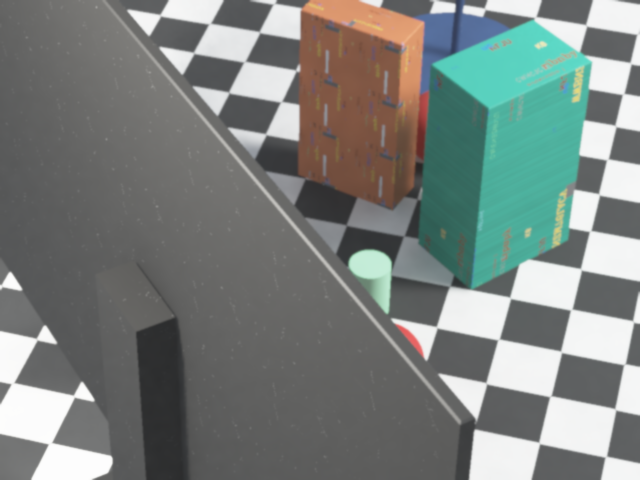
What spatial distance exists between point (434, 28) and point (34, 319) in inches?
19.92

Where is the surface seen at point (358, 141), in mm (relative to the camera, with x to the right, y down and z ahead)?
(32, -82, 1536)

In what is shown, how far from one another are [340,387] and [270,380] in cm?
9.0

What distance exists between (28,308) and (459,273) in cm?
34.7

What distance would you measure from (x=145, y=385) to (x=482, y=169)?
16.57 inches

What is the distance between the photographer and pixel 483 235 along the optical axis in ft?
4.785

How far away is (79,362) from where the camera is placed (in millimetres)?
1292

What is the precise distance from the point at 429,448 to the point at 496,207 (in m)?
0.660

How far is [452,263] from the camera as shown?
1.499 metres

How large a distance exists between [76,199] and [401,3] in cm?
70.3

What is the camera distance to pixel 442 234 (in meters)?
1.494

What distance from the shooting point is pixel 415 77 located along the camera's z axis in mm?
1500

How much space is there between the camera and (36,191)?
124.6 cm

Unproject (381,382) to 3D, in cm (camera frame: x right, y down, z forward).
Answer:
(2.8, 6.4, 82.8)

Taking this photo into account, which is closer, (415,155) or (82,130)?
(82,130)

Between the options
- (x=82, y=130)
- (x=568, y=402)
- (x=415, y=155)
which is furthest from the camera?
(x=415, y=155)

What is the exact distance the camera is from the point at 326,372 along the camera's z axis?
2.898 feet

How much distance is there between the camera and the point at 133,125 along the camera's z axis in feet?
3.345

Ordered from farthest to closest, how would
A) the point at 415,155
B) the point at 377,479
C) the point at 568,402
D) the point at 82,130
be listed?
the point at 415,155 > the point at 568,402 > the point at 82,130 > the point at 377,479

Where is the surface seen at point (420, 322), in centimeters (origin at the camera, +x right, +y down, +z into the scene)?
(8.0, 6.5, 146.3)

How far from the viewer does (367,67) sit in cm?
148.2

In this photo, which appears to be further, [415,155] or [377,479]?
[415,155]
